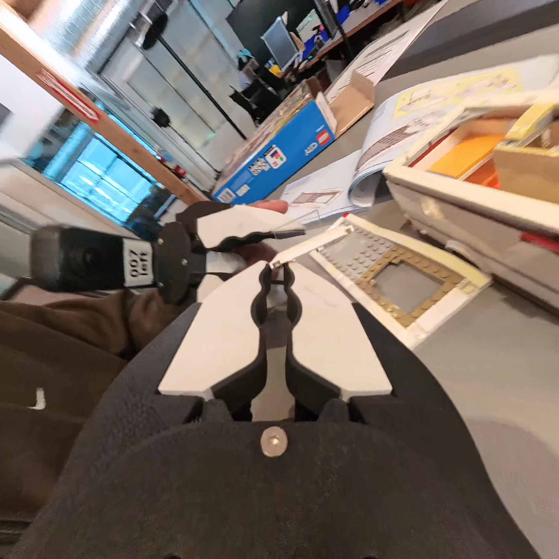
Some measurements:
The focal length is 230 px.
| the point at (286, 199) depth (from camera) (cm) | 41.6 |
| depth at the point at (408, 189) (cm) | 15.3 |
| depth reading for the point at (121, 377) (cm) | 6.7 |
| closest to lens, the point at (65, 380) or the point at (242, 33) | point at (65, 380) |
| more remote of the point at (367, 213) and the point at (267, 282) | point at (367, 213) |
| Euclidean the point at (408, 189)–the point at (286, 199) (cm) | 28.5 |
| range the point at (121, 377) to the point at (367, 213) (cm) | 25.6 |
